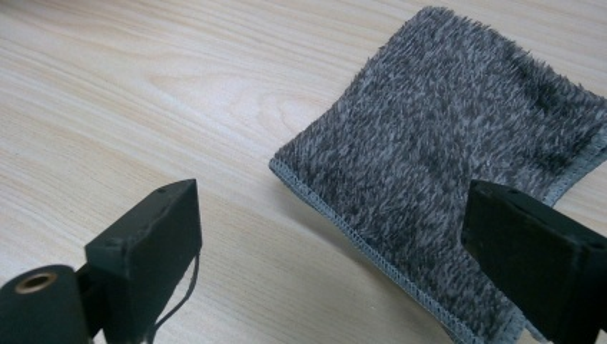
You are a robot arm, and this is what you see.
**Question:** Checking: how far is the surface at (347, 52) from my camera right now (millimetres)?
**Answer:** roughly 212 mm

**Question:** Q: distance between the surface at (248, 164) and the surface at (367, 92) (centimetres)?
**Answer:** roughly 7.7 cm

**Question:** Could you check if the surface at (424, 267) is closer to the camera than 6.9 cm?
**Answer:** no

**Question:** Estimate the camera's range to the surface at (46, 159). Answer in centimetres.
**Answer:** roughly 18.1 cm

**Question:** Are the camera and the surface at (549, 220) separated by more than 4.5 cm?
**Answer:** yes

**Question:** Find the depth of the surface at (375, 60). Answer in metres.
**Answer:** roughly 0.180 m

